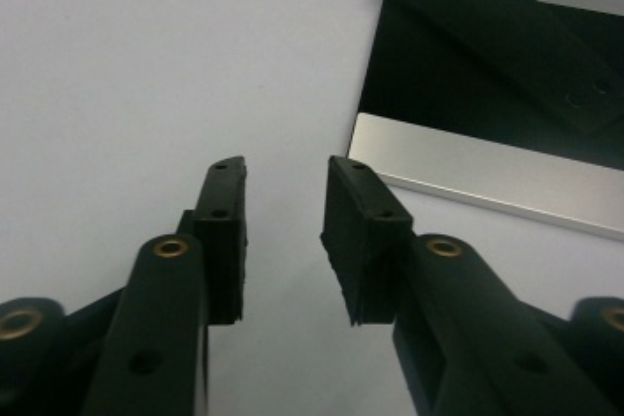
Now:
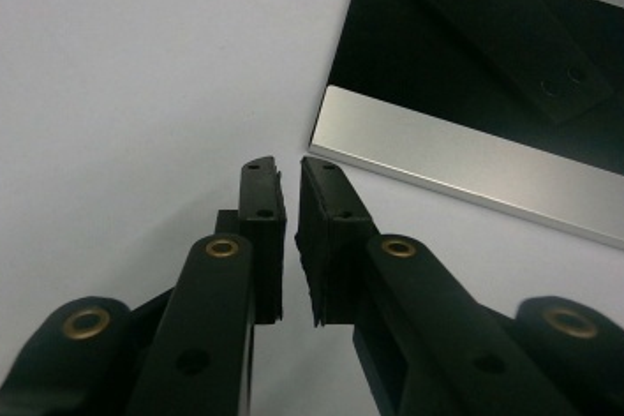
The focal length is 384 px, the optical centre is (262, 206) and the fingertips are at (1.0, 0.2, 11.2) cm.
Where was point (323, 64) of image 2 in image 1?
[353, 95]
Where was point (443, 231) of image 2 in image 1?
[478, 239]
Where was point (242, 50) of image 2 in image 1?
[278, 87]
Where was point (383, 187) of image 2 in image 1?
[416, 202]
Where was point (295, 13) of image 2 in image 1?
[324, 52]
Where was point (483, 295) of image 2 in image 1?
[531, 297]
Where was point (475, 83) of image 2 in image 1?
[499, 101]
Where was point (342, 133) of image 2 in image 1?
[375, 154]
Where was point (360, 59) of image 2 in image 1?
[387, 87]
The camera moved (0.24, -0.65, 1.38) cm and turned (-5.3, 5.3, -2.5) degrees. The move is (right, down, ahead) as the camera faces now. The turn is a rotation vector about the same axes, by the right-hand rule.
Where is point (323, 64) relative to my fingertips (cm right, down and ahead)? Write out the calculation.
Same point in image 1: (353, 95)
Lens distortion: small
Corrected for the turn = (353, 95) rotated by (5.3, -5.3, 2.5) degrees = (324, 61)
Shift in y = 61 - 64 = -3 px, too small to triangulate
Depth ~ 16.5 cm
Right of the camera = (x - centre x) * depth / focal length = (323 - 262) * 16.5 / 384 = 2.6 cm
Down from the camera = (y - centre y) * depth / focal length = (64 - 206) * 16.5 / 384 = -6.1 cm
Offset = (right, down, depth) - fingertips = (2.6, -6.1, 16.5) - (1.0, 0.2, 11.2) = (1.6, -6.3, 5.3) cm
Would the fingertips close on that exact spot? no
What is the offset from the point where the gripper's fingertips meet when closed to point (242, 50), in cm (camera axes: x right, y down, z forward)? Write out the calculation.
Same point in image 1: (278, 87)
Lens distortion: small
Corrected for the turn = (278, 87) rotated by (5.3, -5.3, 2.5) degrees = (249, 47)
Shift in x = 249 - 242 = 7 px, too small to triangulate
Depth ~ 16.3 cm
Right of the camera = (x - centre x) * depth / focal length = (242 - 262) * 16.3 / 384 = -0.8 cm
Down from the camera = (y - centre y) * depth / focal length = (50 - 206) * 16.3 / 384 = -6.6 cm
Offset = (right, down, depth) - fingertips = (-0.8, -6.6, 16.3) - (1.0, 0.2, 11.2) = (-1.8, -6.8, 5.1) cm
Would the fingertips close on that exact spot? no
